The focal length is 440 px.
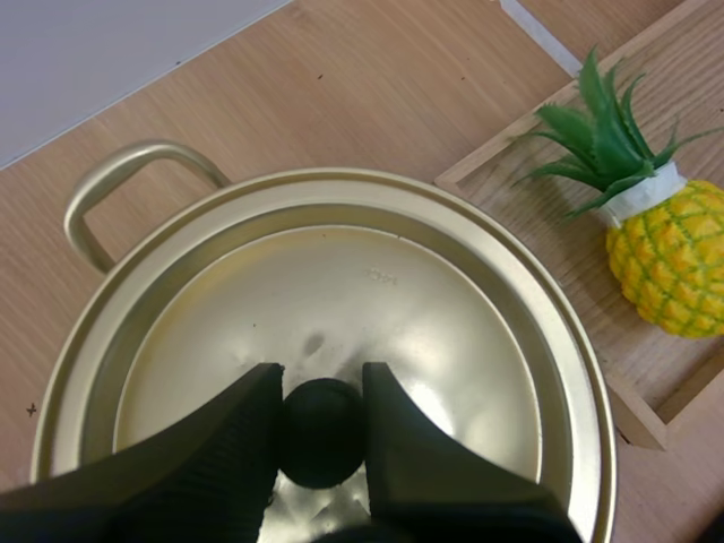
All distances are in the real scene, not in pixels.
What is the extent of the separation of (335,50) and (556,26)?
0.454 ft

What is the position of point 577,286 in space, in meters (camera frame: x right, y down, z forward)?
(0.106, 0.008, 0.223)

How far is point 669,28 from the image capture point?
247 mm

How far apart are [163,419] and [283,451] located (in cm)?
5.1

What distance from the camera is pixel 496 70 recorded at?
10.24 inches

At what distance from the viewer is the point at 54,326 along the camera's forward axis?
0.211 m

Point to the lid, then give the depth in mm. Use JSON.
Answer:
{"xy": [341, 294], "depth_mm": 148}

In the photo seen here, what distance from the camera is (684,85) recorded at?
0.839 ft

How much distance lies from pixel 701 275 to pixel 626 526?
0.404 ft

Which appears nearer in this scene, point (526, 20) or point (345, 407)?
point (345, 407)

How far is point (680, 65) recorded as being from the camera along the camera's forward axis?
25.9 centimetres

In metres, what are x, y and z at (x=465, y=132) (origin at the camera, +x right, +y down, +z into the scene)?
(0.054, -0.078, 0.249)

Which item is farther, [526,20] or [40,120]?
[526,20]

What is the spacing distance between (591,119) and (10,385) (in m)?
0.287

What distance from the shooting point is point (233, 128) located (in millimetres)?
241

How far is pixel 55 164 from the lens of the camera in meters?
0.230

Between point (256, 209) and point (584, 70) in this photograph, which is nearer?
point (256, 209)

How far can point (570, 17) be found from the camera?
0.273 meters
